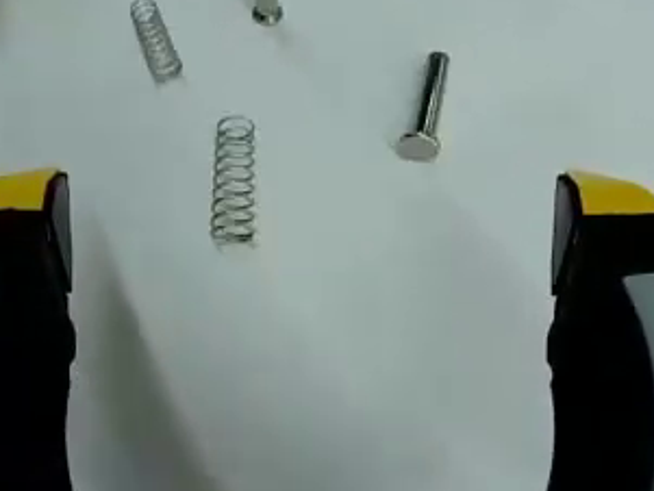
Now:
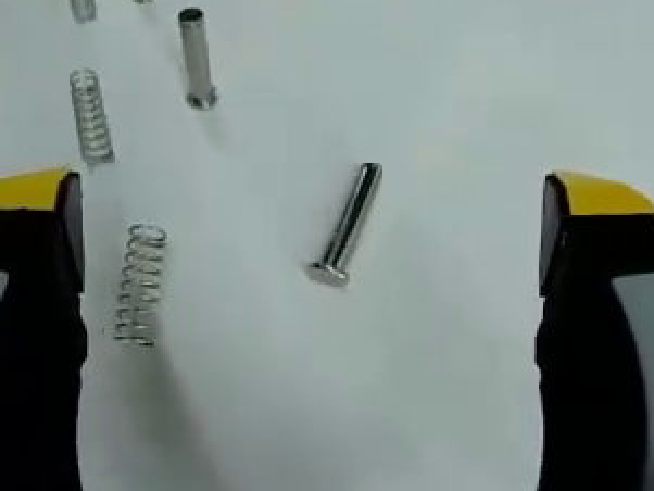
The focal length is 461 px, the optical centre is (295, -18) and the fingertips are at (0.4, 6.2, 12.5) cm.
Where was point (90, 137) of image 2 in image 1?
[157, 58]
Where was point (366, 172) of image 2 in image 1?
[434, 59]
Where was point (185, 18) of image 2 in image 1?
out of view
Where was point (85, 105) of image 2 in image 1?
[149, 32]
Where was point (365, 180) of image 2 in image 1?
[435, 66]
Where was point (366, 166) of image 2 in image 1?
[434, 54]
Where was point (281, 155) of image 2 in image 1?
[349, 55]
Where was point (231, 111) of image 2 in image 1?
[295, 24]
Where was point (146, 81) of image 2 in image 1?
[208, 7]
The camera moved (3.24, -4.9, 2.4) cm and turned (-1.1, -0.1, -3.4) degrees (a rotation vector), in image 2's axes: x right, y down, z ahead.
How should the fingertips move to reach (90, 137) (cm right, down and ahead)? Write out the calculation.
In image 1: (157, 58)
Lens distortion: too large to triangulate
Depth ≈ 20.6 cm
Right of the camera ≈ -10.3 cm
Down from the camera ≈ 7.8 cm
Offset = (right, down, depth) − fingertips = (-10.3, 7.8, 20.6) − (0.4, 6.2, 12.5) = (-10.7, 1.6, 8.1) cm
Between the fingers? no
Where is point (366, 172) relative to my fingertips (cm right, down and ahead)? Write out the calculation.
In image 1: (434, 59)
Lens distortion: too large to triangulate
Depth ≈ 19.6 cm
Right of the camera ≈ 3.2 cm
Down from the camera ≈ 8.7 cm
Offset = (right, down, depth) − fingertips = (3.2, 8.7, 19.6) − (0.4, 6.2, 12.5) = (2.8, 2.5, 7.1) cm
Between the fingers? no
